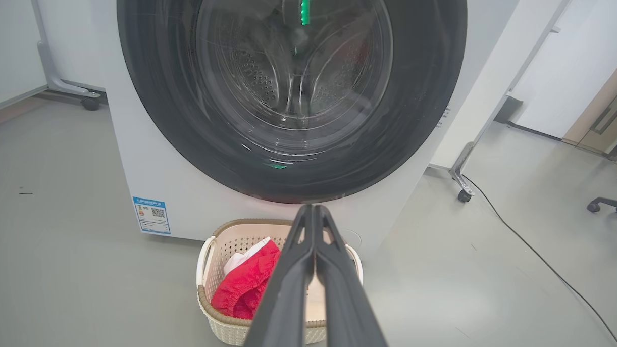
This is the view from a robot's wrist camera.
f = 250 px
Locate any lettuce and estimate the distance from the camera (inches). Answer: not found
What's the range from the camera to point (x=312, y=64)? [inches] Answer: 16.2
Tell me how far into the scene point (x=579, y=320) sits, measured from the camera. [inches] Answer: 26.8
